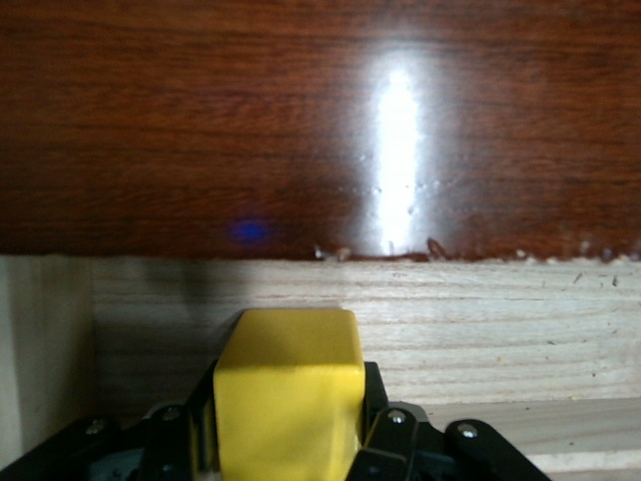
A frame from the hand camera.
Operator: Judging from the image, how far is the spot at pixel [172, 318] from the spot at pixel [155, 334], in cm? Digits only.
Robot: 1.0
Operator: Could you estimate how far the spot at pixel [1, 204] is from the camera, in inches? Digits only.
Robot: 3.0
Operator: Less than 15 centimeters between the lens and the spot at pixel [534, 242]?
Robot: Yes.
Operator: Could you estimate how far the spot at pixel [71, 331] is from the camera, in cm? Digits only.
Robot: 14.9
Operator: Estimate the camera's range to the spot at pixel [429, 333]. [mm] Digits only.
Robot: 189
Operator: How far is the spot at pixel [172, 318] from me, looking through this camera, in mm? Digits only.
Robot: 172
